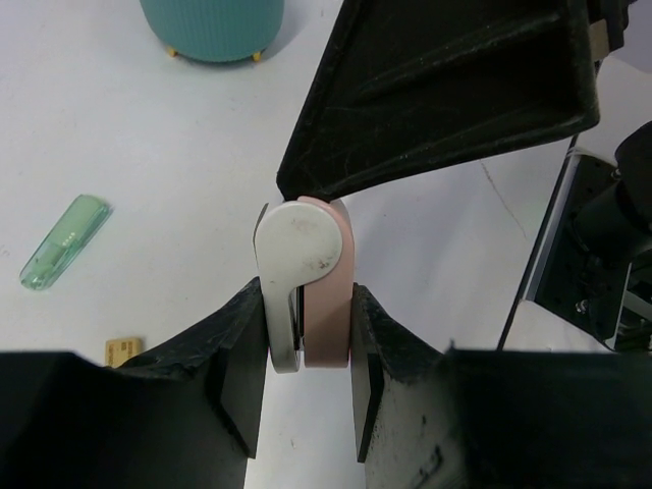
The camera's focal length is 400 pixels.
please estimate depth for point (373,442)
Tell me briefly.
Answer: Roughly 75mm from the viewpoint.
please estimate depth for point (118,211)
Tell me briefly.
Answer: Roughly 339mm from the viewpoint.
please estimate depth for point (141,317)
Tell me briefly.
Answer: Roughly 303mm from the viewpoint.
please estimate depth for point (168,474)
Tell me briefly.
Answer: Roughly 63mm from the viewpoint.
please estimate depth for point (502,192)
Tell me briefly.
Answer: Roughly 408mm from the viewpoint.
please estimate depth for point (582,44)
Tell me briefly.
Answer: Roughly 81mm from the viewpoint.
